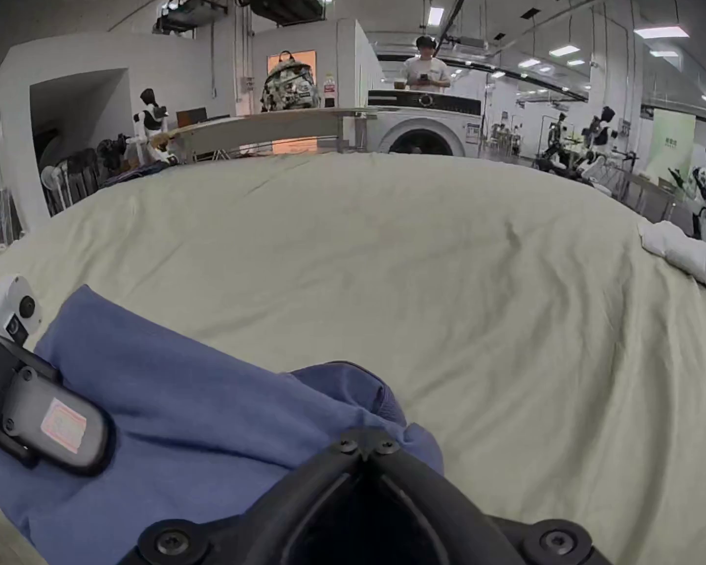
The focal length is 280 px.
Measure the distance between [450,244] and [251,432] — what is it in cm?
24.3

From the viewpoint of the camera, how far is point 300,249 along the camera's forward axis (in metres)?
0.266

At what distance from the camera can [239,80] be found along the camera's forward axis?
15.555 ft

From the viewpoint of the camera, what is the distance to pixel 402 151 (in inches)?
54.35

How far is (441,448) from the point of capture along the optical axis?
11.0cm

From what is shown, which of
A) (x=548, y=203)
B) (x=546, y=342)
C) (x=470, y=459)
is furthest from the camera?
(x=548, y=203)

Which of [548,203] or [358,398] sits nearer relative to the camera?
[358,398]

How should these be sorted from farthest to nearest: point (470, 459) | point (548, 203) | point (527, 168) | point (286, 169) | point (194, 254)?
point (527, 168) > point (286, 169) > point (548, 203) > point (194, 254) > point (470, 459)

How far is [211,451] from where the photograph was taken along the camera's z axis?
0.154 metres

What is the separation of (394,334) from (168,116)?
6.134 meters

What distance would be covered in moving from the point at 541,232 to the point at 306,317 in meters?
0.307

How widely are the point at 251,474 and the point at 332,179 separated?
46.5 centimetres

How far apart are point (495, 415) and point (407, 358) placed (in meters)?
0.060

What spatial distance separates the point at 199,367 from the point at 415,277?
0.183 meters

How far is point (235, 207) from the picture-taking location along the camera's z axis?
381 mm

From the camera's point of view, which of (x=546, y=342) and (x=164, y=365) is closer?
(x=546, y=342)

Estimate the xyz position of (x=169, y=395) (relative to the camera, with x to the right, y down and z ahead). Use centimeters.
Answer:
(-13.8, 8.1, 16.7)

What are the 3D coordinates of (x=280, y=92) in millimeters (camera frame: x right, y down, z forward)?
(-344, -905, 1103)

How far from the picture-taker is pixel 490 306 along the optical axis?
0.621 feet

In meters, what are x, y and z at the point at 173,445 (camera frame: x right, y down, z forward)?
(-0.134, 0.116, 0.152)

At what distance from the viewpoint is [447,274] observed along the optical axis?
0.737ft

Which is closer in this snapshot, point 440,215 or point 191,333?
point 191,333

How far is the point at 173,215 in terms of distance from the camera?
0.379 meters
